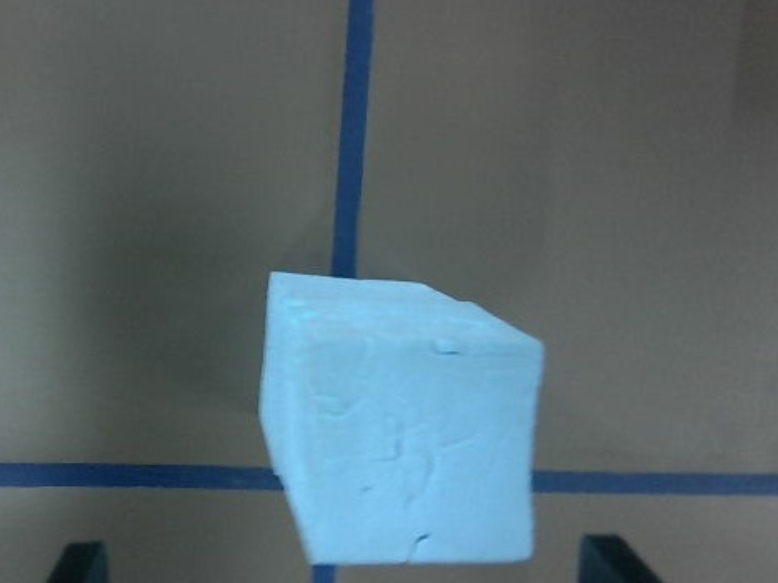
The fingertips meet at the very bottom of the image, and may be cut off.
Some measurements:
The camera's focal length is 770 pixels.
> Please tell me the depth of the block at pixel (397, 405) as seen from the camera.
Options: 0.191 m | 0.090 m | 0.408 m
0.191 m
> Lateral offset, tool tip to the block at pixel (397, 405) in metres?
Right: 0.017 m.
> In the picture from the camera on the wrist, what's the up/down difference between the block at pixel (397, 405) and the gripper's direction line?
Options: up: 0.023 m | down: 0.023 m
up: 0.023 m
